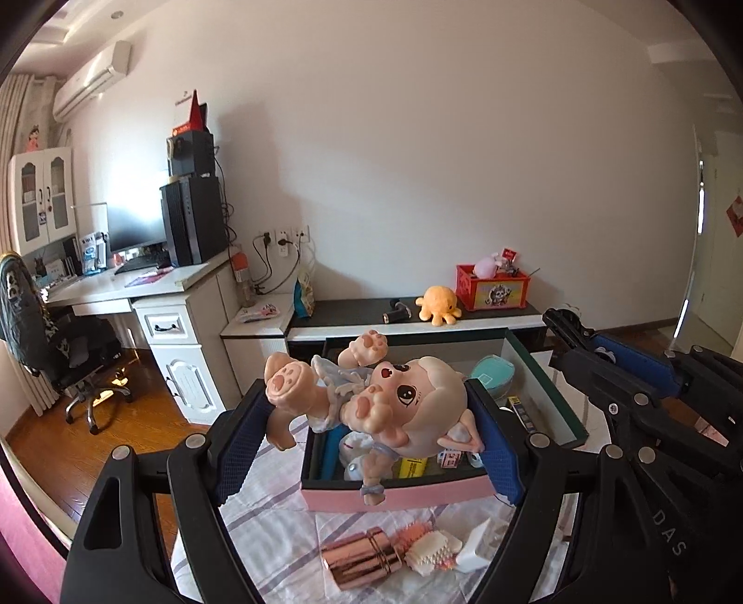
A curtain is raised over the photo from its bottom edge. Which of the orange plush or the rose-gold cylinder near (x=367, y=550) gets covered first? Format: JSON
=> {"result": "the rose-gold cylinder"}
If you swept your eyes down from the top edge of the picture, which of the rose-gold cylinder near (x=367, y=550) or the orange plush would you come to first? Format: JSON
=> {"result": "the orange plush"}
With two side-by-side cameras at this spot, which would have the smaller pixel offset between views: the orange plush or the rose-gold cylinder near (x=367, y=550)? Format: JSON
=> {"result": "the orange plush"}
If the orange plush and the rose-gold cylinder near (x=367, y=550) were slid sideways until both sat on one line of sight from the camera, which would be hidden behind the other, the rose-gold cylinder near (x=367, y=550) or the orange plush? Format: JSON
=> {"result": "the orange plush"}
